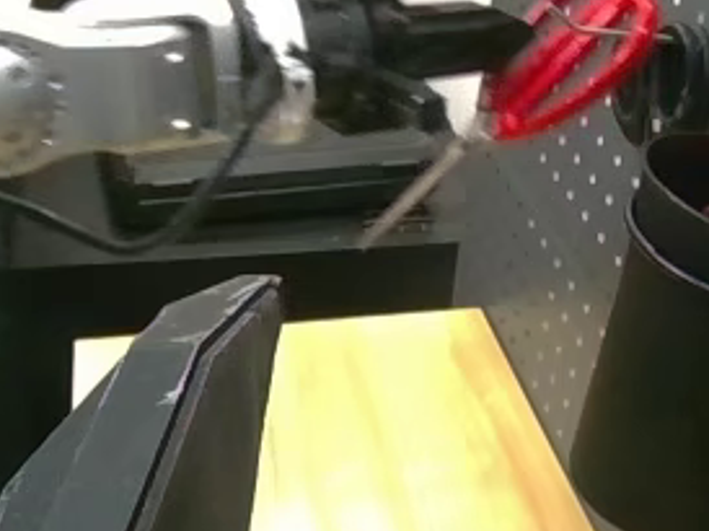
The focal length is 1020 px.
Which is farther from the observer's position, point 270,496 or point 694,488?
point 270,496

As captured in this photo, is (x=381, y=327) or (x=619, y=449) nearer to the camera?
(x=619, y=449)

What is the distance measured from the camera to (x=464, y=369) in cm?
72.8

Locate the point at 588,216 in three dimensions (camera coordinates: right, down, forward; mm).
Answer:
(136, -28, 587)

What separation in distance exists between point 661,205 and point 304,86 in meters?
0.166

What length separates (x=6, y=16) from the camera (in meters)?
0.369

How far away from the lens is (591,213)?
0.582 meters

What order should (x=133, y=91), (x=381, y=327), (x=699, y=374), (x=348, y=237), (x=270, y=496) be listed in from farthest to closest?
(x=348, y=237) > (x=381, y=327) > (x=270, y=496) > (x=133, y=91) > (x=699, y=374)

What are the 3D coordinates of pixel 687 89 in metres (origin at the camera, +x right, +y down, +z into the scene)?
(0.135, -0.072, 0.405)

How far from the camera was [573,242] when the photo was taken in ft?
2.004

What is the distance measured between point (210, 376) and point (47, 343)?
0.975 m

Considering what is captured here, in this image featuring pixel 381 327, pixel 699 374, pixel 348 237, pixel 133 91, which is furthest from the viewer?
pixel 348 237

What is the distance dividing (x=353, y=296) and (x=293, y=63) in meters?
0.710

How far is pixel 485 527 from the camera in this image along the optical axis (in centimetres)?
60.1

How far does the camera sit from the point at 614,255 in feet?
1.808

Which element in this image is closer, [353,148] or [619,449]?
[619,449]

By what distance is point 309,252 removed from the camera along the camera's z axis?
1056mm

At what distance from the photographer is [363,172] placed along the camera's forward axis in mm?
1093

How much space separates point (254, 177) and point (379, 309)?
19.6cm

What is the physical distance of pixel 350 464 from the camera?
2.104 ft

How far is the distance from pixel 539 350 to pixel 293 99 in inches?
13.07

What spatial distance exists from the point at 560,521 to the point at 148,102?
0.365 metres

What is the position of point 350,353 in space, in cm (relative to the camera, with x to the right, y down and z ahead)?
(-0.2, 6.3, 73.6)
